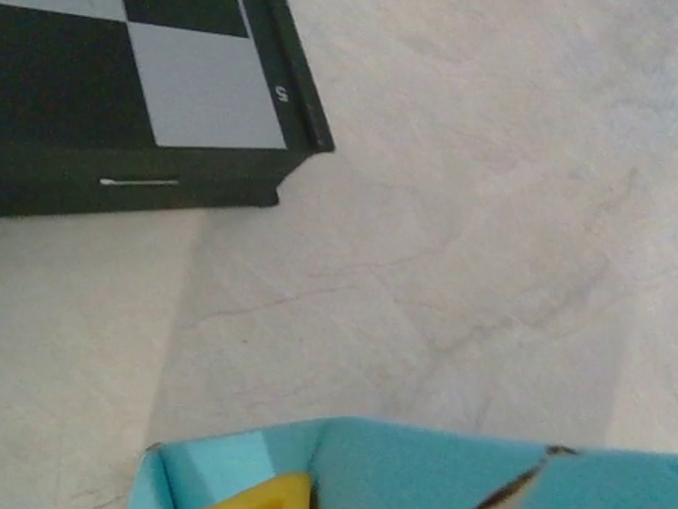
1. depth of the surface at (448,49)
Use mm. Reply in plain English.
The range from the camera to the surface at (448,49) is 331 mm.
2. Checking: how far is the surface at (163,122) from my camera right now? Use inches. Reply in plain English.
The estimated depth of the surface at (163,122) from the camera is 6.4 in.
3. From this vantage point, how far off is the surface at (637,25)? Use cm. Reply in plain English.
Seen from the camera, the surface at (637,25) lies at a depth of 49.9 cm.
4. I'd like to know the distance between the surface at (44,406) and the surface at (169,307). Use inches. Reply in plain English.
In the real scene, the surface at (44,406) and the surface at (169,307) are separated by 1.8 in, point to point.
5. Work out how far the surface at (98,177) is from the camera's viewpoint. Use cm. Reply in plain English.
Seen from the camera, the surface at (98,177) lies at a depth of 16.3 cm.
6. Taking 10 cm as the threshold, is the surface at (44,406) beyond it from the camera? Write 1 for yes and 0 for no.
1
